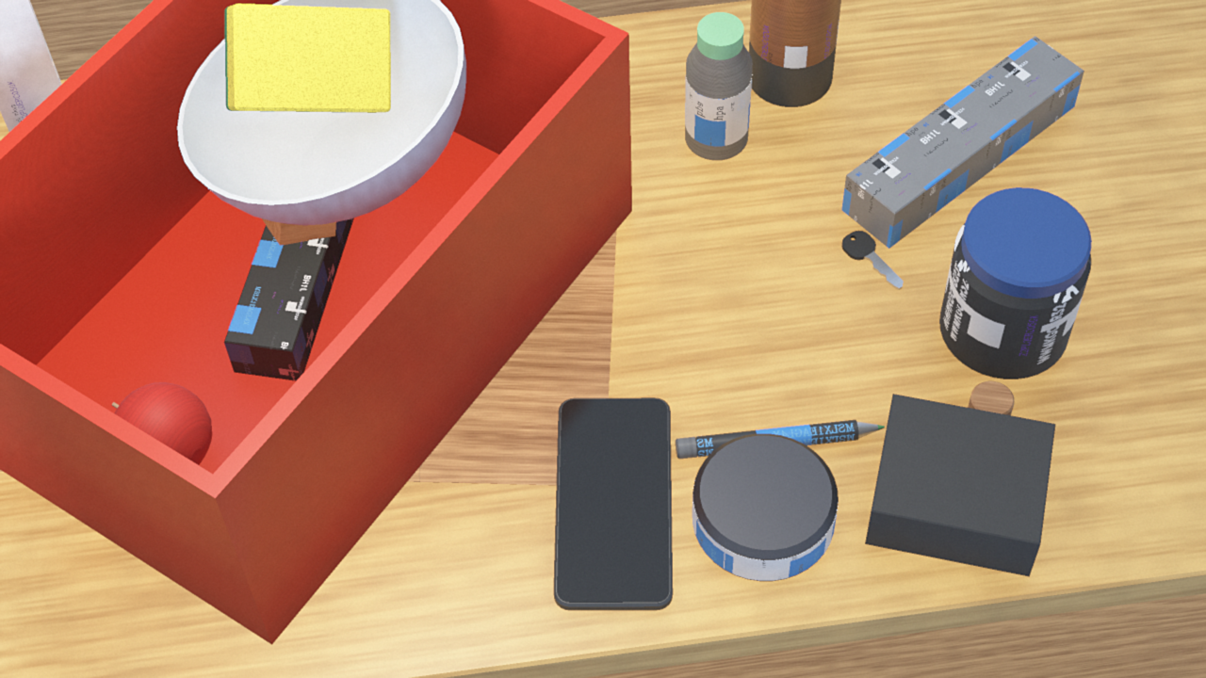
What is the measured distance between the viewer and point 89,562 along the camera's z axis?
1.124 meters

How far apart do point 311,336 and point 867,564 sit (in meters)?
0.377

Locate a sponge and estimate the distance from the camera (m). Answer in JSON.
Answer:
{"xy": [307, 58], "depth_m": 1.139}

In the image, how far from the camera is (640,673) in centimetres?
206.7

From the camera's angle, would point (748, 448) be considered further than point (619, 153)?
No

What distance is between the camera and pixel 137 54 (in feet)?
3.755

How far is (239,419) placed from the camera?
46.25 inches

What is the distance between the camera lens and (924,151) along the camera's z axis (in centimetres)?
123.9

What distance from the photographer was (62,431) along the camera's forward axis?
102.2 centimetres

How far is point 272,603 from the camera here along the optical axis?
106.5 centimetres

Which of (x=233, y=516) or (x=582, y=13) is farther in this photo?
(x=582, y=13)

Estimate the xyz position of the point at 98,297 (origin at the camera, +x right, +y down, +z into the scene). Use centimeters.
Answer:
(-32.8, -2.7, 122.6)

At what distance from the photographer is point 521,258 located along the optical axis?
1.142 m

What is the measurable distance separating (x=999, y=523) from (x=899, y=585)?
0.070m

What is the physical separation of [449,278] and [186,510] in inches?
7.75

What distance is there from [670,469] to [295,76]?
328 millimetres

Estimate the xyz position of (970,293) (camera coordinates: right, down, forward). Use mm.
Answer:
(220, -27, 1128)

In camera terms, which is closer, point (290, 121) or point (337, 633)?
point (337, 633)

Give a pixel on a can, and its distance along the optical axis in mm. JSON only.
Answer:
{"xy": [764, 507], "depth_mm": 1094}
